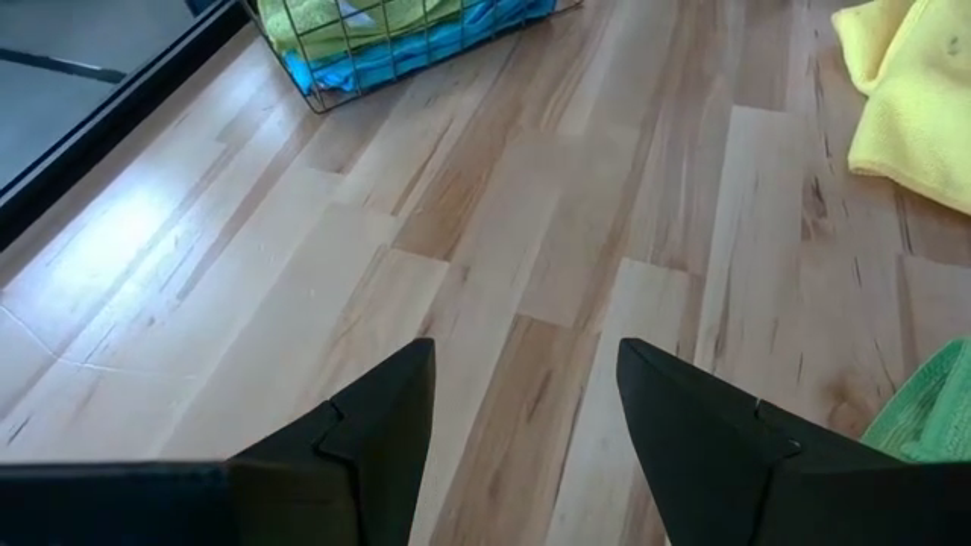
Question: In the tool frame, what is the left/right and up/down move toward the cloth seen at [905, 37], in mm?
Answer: 245 to the right; 92 up

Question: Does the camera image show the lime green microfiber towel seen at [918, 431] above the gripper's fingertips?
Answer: no

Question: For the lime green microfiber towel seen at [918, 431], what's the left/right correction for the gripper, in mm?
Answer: 165 to the right

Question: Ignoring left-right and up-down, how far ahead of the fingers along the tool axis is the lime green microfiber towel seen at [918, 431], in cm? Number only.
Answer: 6.9

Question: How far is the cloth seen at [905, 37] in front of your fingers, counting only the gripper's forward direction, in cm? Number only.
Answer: 23.6

